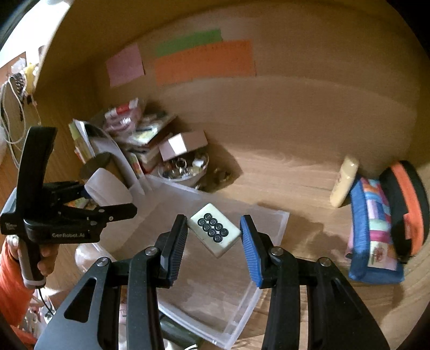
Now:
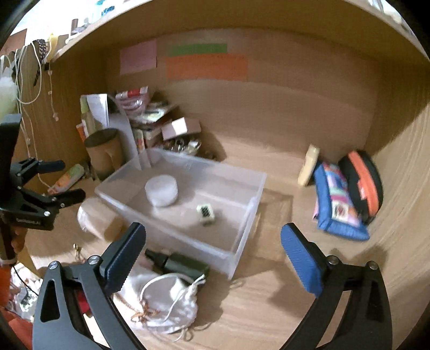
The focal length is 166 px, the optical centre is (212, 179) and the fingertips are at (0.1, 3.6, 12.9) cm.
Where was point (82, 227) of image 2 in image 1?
[81, 270]
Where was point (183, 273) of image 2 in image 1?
[173, 342]
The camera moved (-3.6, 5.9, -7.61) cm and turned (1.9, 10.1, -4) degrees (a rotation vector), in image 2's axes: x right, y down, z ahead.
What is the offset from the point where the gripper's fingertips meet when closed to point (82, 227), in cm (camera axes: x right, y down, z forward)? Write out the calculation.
In image 1: (81, 270)
Lens distortion: too large to triangulate
Depth by eye ~ 21.0 cm
Right of the camera ~ -22.2 cm
Down from the camera ~ 8.2 cm
From the fingertips = (right, down, depth) - fingertips = (-22.2, 8.2, 21.0) - (0.1, 3.6, 12.9) = (-22.3, 4.6, 8.1) cm
Would the fingertips close on that exact spot? no
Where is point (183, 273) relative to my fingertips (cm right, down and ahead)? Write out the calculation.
In image 1: (173, 342)
Lens distortion: too large to triangulate
Depth by eye ~ 17.9 cm
Right of the camera ~ -3.6 cm
Down from the camera ~ 11.7 cm
From the fingertips = (right, down, depth) - fingertips = (-3.6, 11.7, 17.9) - (0.1, 3.6, 12.9) = (-3.7, 8.1, 5.0) cm
Would the fingertips close on that exact spot? no
